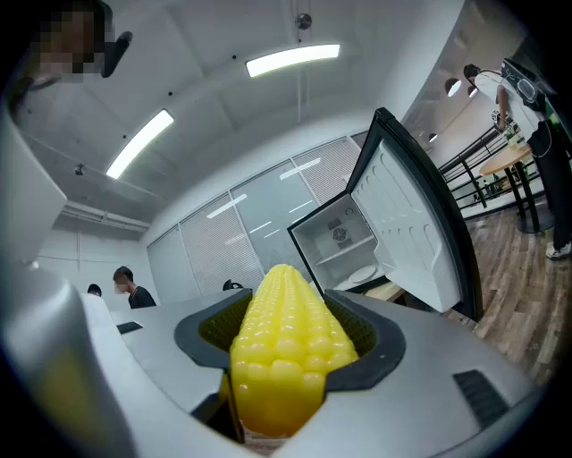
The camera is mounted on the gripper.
**What's the distance to the point at column 301, row 190 from the camera position?
(1) 1.8 metres
(2) 3.2 metres**
(1) 1.8 metres

**What's the distance to the point at column 352, row 139 from the camera position?
(1) 1.2 metres
(2) 1.9 metres
(3) 4.5 metres
(4) 2.9 metres**
(2) 1.9 metres

**What's the distance to the point at column 303, row 173 from the camera position?
(1) 3.9 metres
(2) 1.9 metres**
(2) 1.9 metres

**What's the distance to the point at column 333, row 246 from the camera position?
(1) 0.8 metres
(2) 0.2 metres
(3) 0.4 metres**
(1) 0.8 metres

